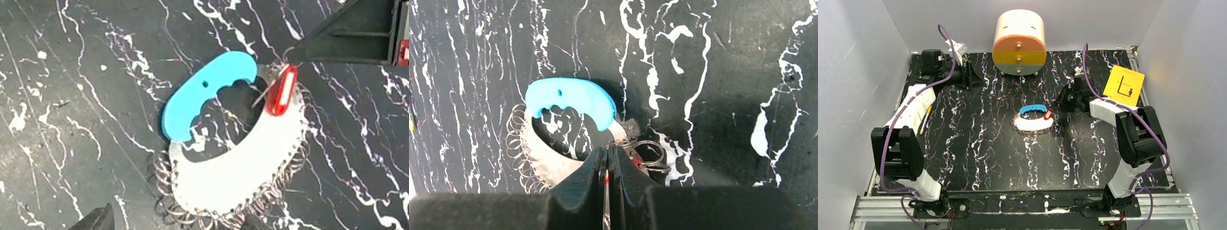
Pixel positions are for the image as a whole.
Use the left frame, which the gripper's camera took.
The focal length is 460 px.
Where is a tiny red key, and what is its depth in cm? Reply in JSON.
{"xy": [281, 91], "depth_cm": 42.0}
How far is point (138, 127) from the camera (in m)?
0.373
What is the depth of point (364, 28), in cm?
37.3
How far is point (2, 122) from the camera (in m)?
0.319
